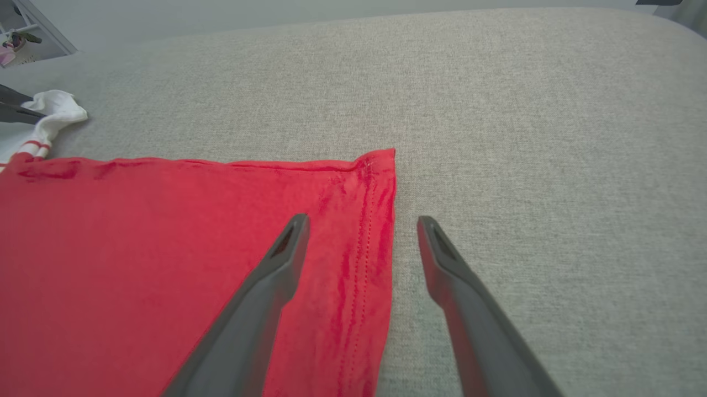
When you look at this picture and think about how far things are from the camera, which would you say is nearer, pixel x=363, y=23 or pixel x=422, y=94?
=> pixel x=422, y=94
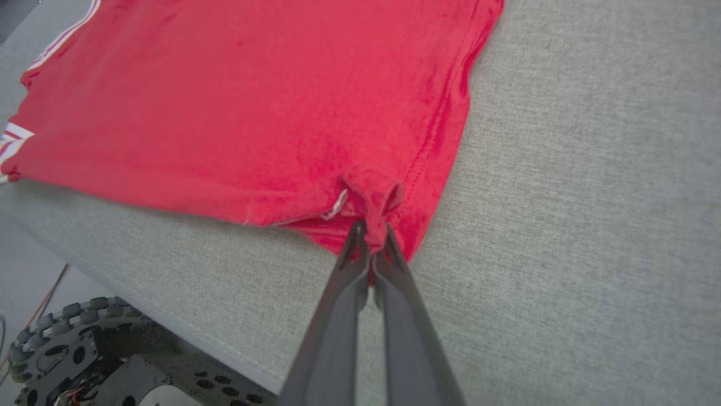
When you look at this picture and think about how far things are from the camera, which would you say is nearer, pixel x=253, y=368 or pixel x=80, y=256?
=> pixel x=253, y=368
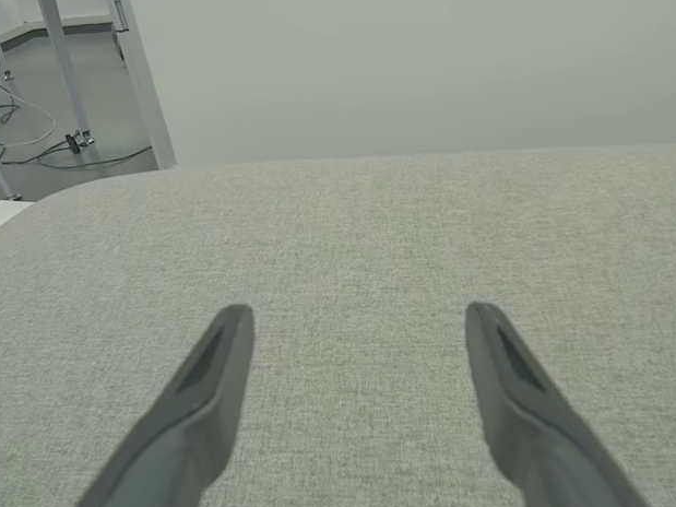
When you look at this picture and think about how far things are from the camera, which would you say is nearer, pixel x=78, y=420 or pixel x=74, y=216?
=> pixel x=78, y=420
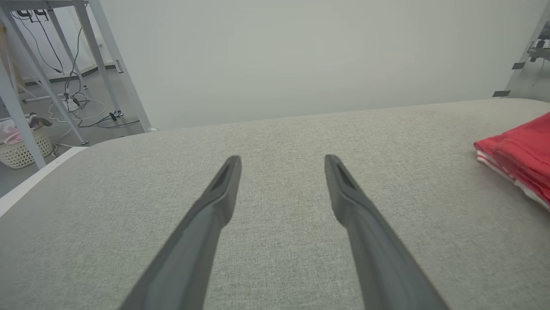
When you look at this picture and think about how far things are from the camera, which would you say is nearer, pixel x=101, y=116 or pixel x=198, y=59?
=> pixel x=198, y=59
